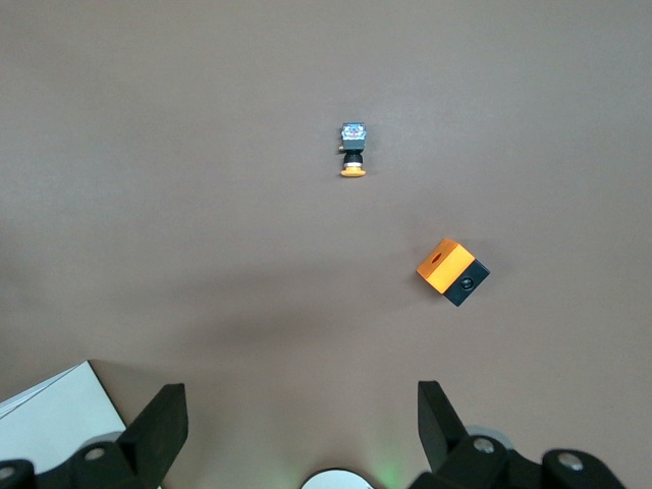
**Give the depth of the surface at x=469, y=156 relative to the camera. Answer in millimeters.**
619

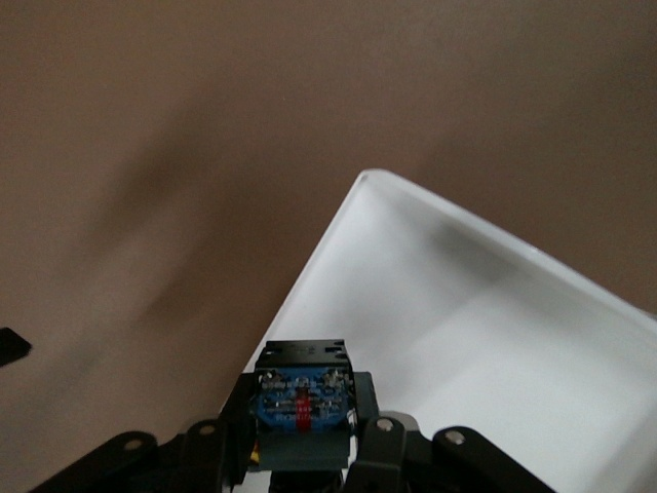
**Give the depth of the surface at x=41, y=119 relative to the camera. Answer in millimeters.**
346

